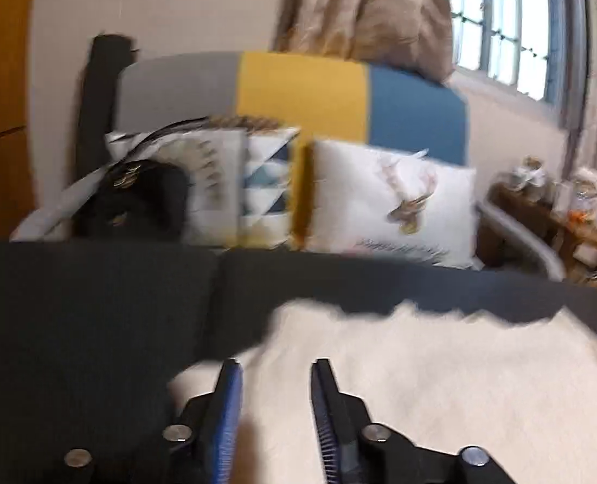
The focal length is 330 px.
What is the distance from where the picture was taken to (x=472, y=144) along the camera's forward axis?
122.5 centimetres

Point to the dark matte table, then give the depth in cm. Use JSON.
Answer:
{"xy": [34, 357], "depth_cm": 22.3}

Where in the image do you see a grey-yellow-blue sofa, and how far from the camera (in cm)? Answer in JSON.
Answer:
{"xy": [306, 91], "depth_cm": 88.4}

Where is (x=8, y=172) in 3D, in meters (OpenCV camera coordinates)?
(-1.086, -0.314, 0.901)

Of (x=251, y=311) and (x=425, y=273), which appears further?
(x=425, y=273)

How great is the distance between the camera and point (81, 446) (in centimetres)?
16.1

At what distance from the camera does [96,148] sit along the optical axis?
88.1cm

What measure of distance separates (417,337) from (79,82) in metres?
1.348

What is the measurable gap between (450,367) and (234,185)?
2.132 ft

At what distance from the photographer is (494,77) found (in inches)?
46.66

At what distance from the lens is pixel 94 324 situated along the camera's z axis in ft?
0.910

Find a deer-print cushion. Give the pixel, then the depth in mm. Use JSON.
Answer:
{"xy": [392, 200], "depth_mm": 836}

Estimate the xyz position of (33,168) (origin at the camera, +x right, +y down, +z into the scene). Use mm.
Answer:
(-1098, -356, 1060)

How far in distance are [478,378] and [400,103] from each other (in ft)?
2.925

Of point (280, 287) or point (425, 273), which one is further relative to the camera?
point (425, 273)

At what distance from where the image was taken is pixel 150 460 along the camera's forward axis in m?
0.060

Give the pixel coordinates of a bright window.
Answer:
(504,5)

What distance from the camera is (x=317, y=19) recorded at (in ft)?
3.074

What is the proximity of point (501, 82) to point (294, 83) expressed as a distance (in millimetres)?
1003

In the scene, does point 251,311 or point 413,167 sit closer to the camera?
point 251,311

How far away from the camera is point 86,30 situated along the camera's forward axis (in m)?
0.878
